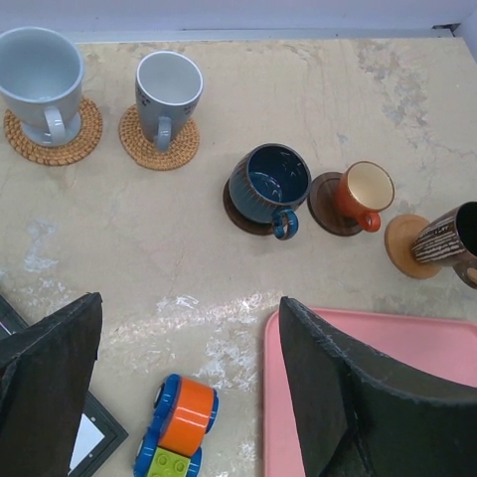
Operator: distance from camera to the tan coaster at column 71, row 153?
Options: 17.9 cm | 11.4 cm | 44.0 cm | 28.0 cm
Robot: 44.0 cm
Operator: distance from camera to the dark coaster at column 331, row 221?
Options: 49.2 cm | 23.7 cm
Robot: 49.2 cm
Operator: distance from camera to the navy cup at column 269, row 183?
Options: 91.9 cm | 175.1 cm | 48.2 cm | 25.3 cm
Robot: 48.2 cm
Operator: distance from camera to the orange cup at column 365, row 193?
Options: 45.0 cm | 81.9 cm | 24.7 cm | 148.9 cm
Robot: 45.0 cm
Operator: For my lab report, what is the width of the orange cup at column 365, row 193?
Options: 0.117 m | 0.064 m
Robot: 0.064 m
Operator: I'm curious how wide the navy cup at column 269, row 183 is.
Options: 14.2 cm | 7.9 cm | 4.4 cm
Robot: 7.9 cm
